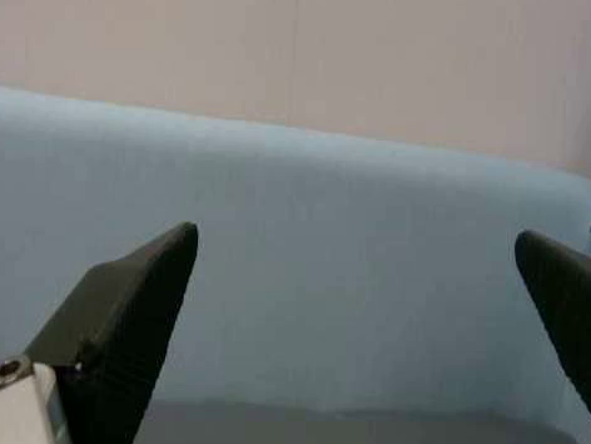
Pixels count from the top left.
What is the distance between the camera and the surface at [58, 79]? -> 0.76 metres or so.
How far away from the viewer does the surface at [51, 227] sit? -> About 0.75 metres.
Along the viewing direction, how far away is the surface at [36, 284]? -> Around 0.76 metres.
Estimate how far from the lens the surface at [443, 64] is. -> 0.77 metres from the camera.
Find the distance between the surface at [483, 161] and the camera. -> The surface at [483, 161] sits about 0.75 metres away.
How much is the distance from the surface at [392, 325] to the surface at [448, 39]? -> Roughly 0.42 metres in a straight line.
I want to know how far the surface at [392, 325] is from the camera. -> I'd estimate 0.77 metres.
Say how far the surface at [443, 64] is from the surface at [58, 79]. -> It comes to 0.71 metres.
